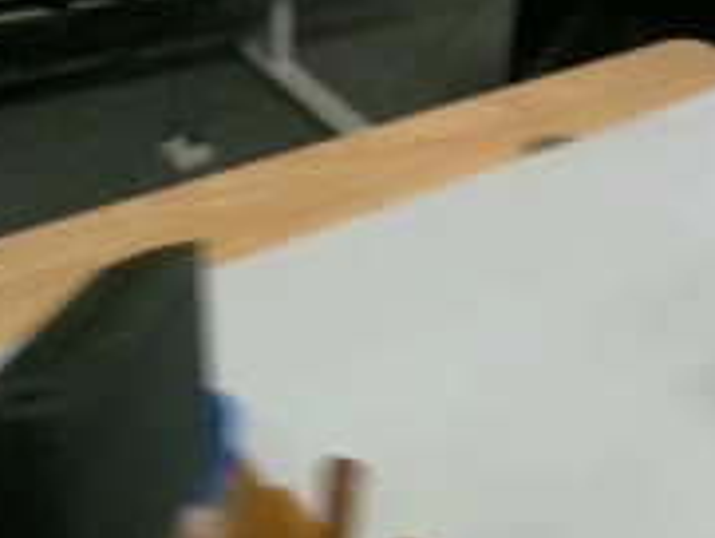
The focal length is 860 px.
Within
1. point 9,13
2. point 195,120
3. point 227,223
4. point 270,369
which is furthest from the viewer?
point 9,13

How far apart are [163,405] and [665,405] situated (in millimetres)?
284

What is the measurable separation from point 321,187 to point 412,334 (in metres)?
0.148

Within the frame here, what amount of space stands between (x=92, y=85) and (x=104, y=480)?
1910 mm

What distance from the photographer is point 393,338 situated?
35.5 cm

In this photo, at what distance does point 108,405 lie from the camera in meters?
0.075

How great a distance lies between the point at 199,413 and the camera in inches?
3.81

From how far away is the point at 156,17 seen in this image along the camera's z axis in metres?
2.160

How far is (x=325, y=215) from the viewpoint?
18.04 inches

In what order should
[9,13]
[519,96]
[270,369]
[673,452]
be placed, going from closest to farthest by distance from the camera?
[673,452] → [270,369] → [519,96] → [9,13]

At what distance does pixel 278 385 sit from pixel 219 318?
0.154 ft

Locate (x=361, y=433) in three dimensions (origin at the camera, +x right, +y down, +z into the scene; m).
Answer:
(0.002, 0.060, 0.314)

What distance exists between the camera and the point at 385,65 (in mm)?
2030

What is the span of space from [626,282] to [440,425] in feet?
0.425

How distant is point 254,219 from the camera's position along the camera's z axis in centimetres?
45.0

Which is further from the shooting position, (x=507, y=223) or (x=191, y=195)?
(x=191, y=195)

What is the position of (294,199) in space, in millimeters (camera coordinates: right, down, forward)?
(-33, -37, 468)

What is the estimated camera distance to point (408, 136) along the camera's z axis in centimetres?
53.1

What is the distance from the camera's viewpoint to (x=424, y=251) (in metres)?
0.404

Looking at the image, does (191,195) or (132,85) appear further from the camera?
(132,85)

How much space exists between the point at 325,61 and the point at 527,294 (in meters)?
1.722

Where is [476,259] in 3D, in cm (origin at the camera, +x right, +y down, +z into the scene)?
(5.6, -0.5, 40.0)

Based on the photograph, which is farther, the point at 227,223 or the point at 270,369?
the point at 227,223
